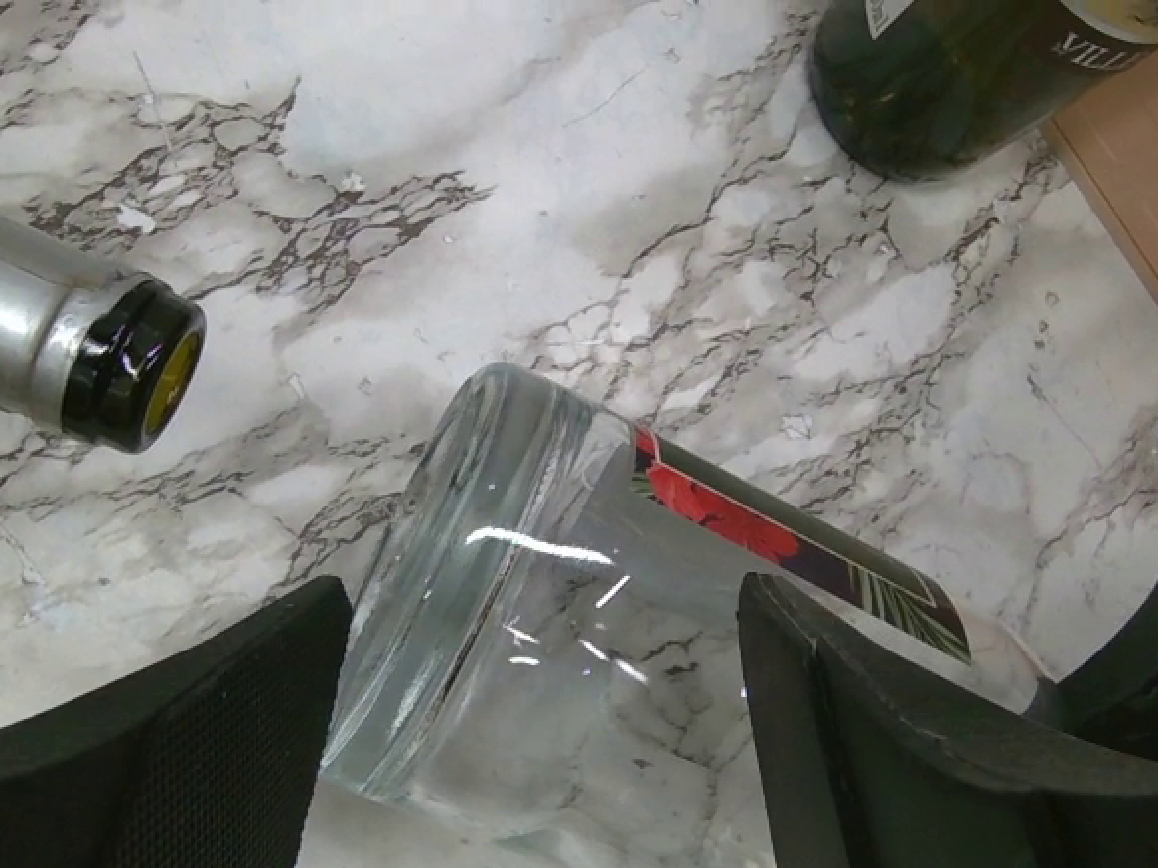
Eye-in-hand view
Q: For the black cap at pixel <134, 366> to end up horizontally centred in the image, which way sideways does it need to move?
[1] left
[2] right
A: [2] right
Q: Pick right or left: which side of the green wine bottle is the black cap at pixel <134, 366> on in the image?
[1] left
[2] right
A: [1] left
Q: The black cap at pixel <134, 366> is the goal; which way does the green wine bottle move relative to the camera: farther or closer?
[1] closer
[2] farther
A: [1] closer
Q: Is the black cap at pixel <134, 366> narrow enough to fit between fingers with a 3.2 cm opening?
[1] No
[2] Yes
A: [2] Yes
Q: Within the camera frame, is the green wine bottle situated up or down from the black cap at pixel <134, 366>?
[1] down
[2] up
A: [2] up
